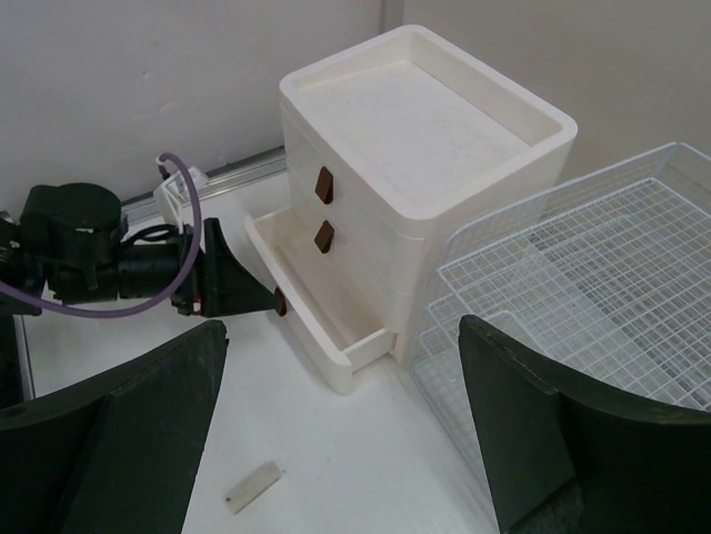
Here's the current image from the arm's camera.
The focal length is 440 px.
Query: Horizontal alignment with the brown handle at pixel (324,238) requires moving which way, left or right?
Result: I'd say left.
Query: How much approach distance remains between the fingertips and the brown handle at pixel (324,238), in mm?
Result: About 273mm along the axis.
